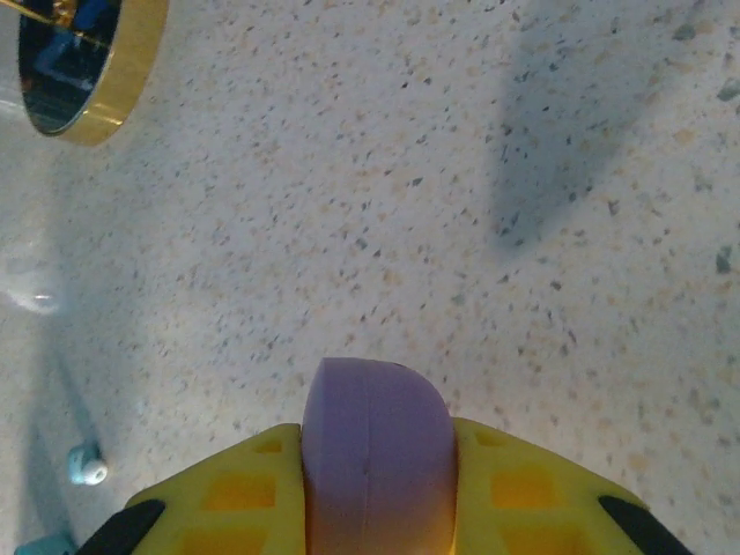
Depth reading at pixel [149, 443]?
Options: 0.164m | 0.232m | 0.116m
0.232m
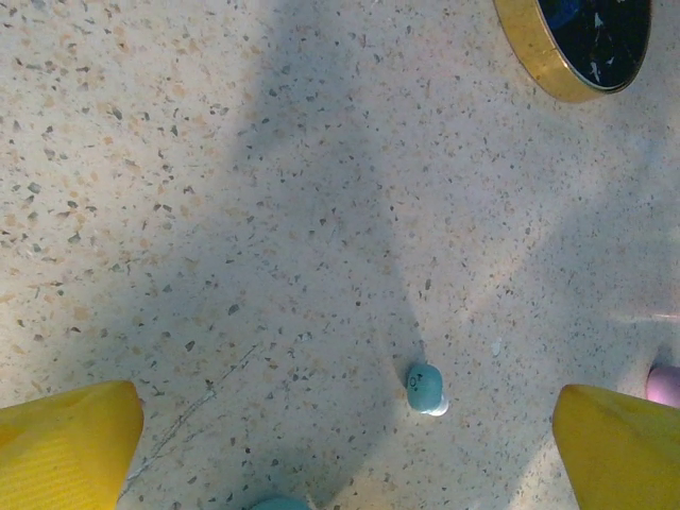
Depth reading at pixel [381, 398]?
Options: 0.108m | 0.314m | 0.063m | 0.184m
0.184m
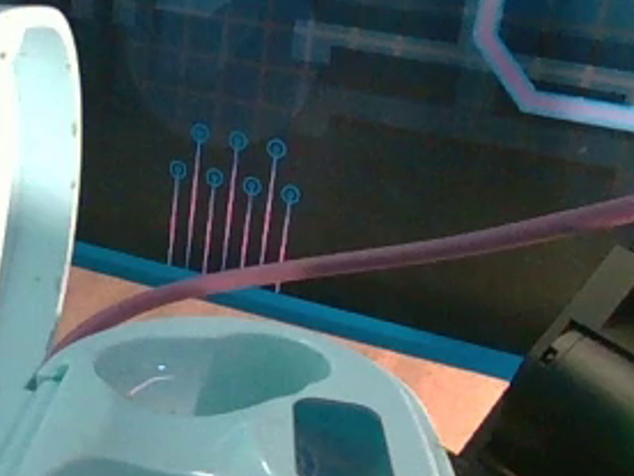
Depth reading at pixel [453, 88]?
Options: 4.870m | 0.735m | 1.381m | 2.593m
0.735m
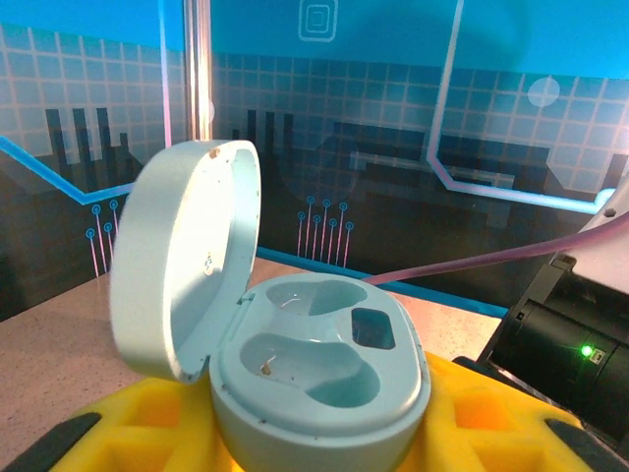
Depth reading at pixel [542, 290]?
Options: 0.215m | 0.435m | 0.107m
0.215m
